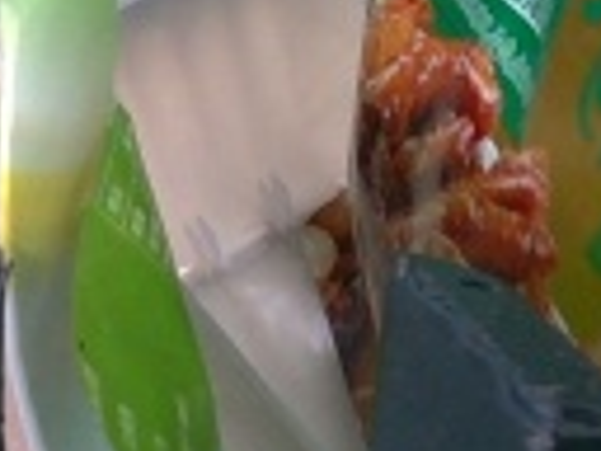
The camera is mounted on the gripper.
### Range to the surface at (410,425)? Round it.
Depth: 10 cm.

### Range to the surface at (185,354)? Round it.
Depth: 17 cm.

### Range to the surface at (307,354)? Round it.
Depth: 28 cm.

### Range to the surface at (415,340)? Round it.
Depth: 10 cm.

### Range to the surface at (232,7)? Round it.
Depth: 27 cm.

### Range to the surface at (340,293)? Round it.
Depth: 28 cm.

